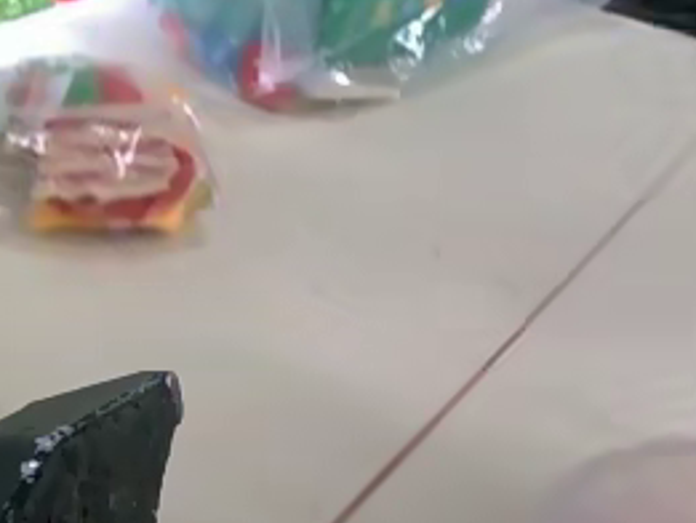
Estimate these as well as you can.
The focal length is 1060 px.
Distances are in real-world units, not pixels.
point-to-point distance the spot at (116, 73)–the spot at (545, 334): 22.9 cm
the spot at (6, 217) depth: 43.1 cm
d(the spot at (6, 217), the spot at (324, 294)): 13.0 cm
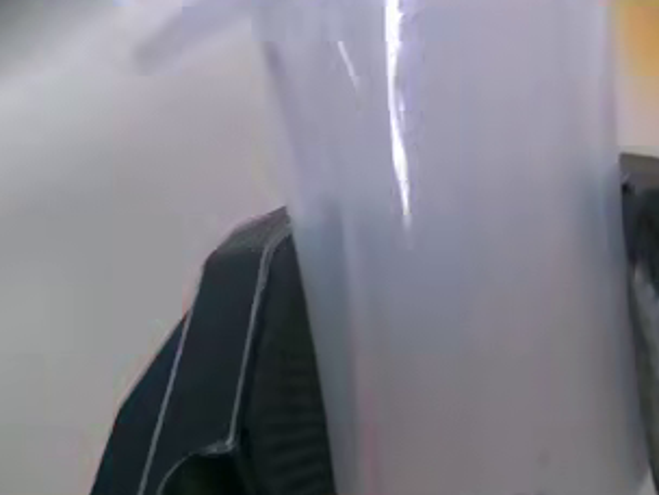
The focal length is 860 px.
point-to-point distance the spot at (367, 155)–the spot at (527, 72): 1.6 cm
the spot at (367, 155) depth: 7.5 cm
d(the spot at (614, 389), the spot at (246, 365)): 3.5 cm
